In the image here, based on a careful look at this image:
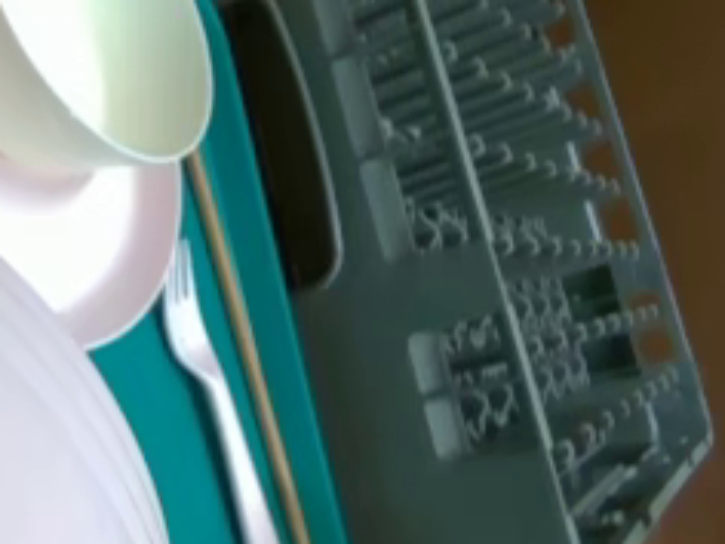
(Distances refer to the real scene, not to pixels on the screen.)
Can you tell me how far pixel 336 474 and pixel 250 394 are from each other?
0.254 feet

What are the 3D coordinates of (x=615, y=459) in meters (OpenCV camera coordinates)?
(0.190, 0.145, 0.817)

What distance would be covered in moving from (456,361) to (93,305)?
19.6 cm

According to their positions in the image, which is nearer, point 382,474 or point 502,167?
point 382,474

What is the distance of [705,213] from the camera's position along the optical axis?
3.632ft

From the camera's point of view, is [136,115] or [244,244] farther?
[244,244]

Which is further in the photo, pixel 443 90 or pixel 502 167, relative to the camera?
pixel 502 167

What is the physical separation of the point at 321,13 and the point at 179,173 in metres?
0.150

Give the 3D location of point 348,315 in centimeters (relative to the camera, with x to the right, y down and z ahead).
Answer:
(-0.9, 2.1, 48.8)

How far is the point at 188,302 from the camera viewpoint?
1.305ft

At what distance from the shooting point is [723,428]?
1093 millimetres

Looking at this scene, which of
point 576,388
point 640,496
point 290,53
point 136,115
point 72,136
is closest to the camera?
point 72,136

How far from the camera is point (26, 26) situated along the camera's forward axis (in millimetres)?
346

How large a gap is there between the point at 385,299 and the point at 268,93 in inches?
4.70

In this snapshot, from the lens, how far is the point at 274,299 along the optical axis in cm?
45.9

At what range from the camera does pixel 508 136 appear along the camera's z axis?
712 millimetres

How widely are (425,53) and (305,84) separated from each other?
0.195 feet

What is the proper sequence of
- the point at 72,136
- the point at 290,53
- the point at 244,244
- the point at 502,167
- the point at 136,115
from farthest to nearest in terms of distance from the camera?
the point at 502,167
the point at 290,53
the point at 244,244
the point at 136,115
the point at 72,136

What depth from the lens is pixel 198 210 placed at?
43.6cm

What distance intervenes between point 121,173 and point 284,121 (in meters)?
0.146

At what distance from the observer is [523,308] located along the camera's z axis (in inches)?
31.24

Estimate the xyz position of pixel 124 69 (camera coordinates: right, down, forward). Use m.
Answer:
(-0.088, -0.075, 0.361)

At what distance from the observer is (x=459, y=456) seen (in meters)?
0.470
